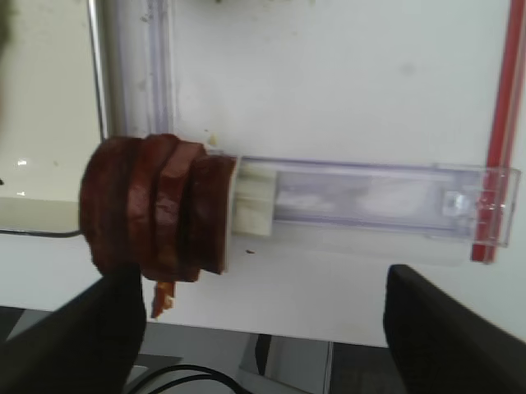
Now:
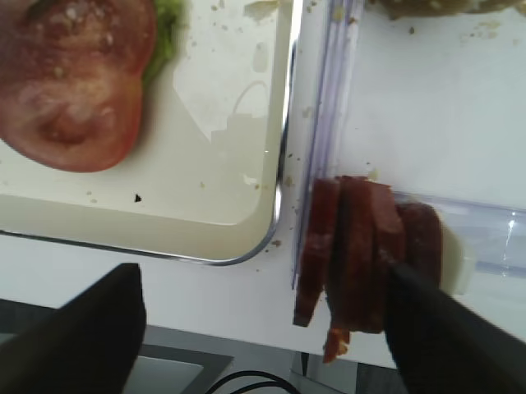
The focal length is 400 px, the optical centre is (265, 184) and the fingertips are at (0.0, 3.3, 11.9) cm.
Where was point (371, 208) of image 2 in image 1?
[156, 157]
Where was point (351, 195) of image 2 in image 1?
[140, 147]
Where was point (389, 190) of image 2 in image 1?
[197, 147]
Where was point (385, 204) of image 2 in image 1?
[181, 157]
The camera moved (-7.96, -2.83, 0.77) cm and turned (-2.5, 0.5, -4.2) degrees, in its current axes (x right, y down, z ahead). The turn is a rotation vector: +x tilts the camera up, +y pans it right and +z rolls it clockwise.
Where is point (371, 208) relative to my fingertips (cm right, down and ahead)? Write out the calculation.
Match in image 1: (156, 157)
Lens distortion: small
With the camera's turn undone = (156, 157) rotated by (2.5, -0.5, 4.2) degrees = (155, 131)
Disparity in x = 155 - 371 = -216 px
Pixels from centre = 155 - 265 = -110 px
Depth = (focal length * move right - pixels from centre * move ahead) / disparity = (400 * (-7.96) - (-110) * 0.77) / (-216) = (-3184 - (-84.7)) / (-216) = -3099.3 / (-216) = 14.3 cm
Right of the camera = (x - centre x) * depth / focal length = (371 - 265) * 14.3 / 400 = 3.8 cm
Down from the camera = (y - centre y) * depth / focal length = (208 - 184) * 14.3 / 400 = 0.9 cm
From the fingertips = (right, down, depth) - fingertips = (3.8, 0.9, 14.3) - (0.0, 3.3, 11.9) = (3.8, -2.4, 2.4) cm
Between the fingers? no
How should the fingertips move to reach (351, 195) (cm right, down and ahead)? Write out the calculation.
Match in image 1: (140, 147)
Lens distortion: small
With the camera's turn undone = (140, 147) rotated by (2.5, -0.5, 4.2) degrees = (139, 120)
Disparity in x = 139 - 351 = -212 px
Pixels from centre = 139 - 265 = -126 px
Depth = (focal length * move right - pixels from centre * move ahead) / disparity = (400 * (-7.96) - (-126) * 0.77) / (-212) = (-3184 - (-97.02)) / (-212) = -3086.98 / (-212) = 14.6 cm
Right of the camera = (x - centre x) * depth / focal length = (351 - 265) * 14.6 / 400 = 3.1 cm
Down from the camera = (y - centre y) * depth / focal length = (195 - 184) * 14.6 / 400 = 0.4 cm
From the fingertips = (right, down, depth) - fingertips = (3.1, 0.4, 14.6) - (0.0, 3.3, 11.9) = (3.1, -2.9, 2.7) cm
Between the fingers? no
